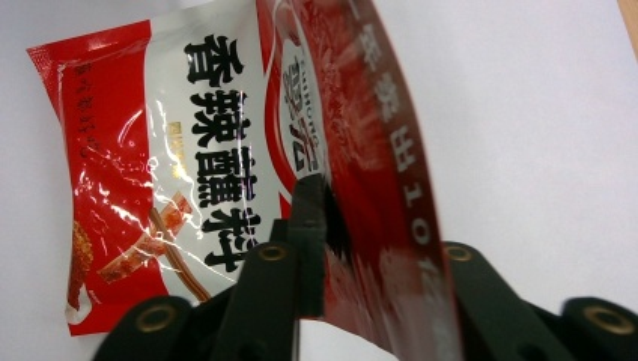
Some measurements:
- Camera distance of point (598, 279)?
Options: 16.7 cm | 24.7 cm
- 24.7 cm
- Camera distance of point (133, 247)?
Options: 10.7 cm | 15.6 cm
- 15.6 cm
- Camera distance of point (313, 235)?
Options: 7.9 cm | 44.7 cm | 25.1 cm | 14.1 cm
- 7.9 cm
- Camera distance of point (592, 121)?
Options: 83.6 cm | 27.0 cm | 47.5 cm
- 27.0 cm
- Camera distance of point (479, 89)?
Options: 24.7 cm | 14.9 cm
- 24.7 cm
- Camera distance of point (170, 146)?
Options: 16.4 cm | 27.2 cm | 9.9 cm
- 16.4 cm
